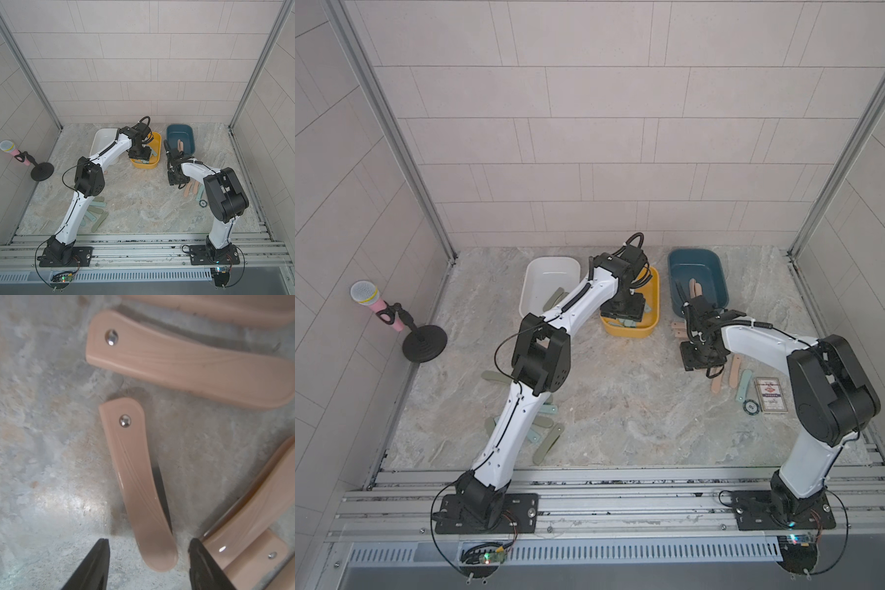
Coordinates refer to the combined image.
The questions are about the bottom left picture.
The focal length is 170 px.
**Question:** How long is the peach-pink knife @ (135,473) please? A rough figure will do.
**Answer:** 10 cm

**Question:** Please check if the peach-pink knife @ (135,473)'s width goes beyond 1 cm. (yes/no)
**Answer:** yes

